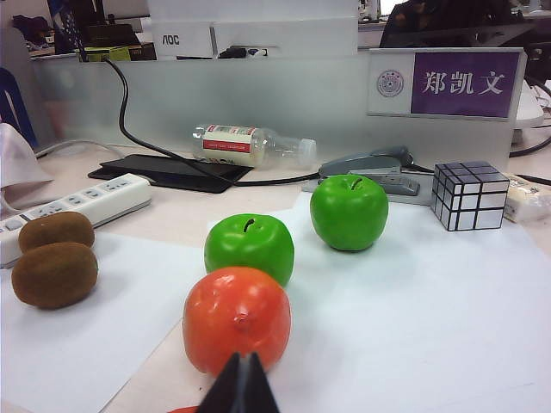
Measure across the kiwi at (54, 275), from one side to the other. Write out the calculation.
True span ≈ 5.8 cm
Opposite edges: (47, 244), (62, 305)
Apparent span = √((62 - 47)² + (305 - 244)²) = 63 px
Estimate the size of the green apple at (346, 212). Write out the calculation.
True span ≈ 7.6 cm
Opposite edges: (311, 212), (387, 212)
Apparent span = 387 - 311 = 76 px
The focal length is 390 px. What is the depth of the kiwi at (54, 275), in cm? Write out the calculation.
Depth = focal length × true span / apparent span = 390 × 5.8 / 63 = 35.9 cm
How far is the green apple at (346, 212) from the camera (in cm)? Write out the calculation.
Depth = focal length × true span / apparent span = 390 × 7.6 / 76 = 39.0 cm
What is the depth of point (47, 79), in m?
0.801
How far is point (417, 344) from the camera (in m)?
0.297
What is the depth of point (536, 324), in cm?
30.6
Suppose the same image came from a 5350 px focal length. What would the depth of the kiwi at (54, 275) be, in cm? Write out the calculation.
Depth = focal length × true span / apparent span = 5350 × 5.8 / 63 = 492.5 cm
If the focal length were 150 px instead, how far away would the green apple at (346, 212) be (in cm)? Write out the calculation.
Depth = focal length × true span / apparent span = 150 × 7.6 / 76 = 15.0 cm
